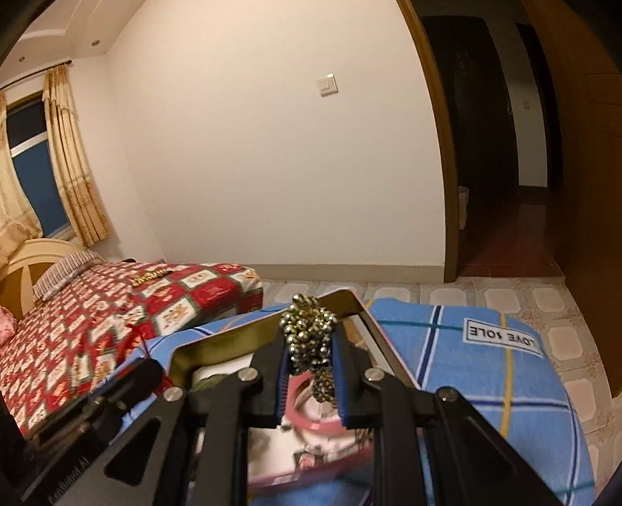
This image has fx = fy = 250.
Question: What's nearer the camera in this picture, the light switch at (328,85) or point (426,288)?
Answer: the light switch at (328,85)

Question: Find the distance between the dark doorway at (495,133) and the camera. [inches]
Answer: approximately 68.8 inches

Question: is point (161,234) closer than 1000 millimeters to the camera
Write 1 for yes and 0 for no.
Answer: 0

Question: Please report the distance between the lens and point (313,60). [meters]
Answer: approximately 0.890 meters

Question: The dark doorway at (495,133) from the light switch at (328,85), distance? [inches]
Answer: approximately 79.7 inches

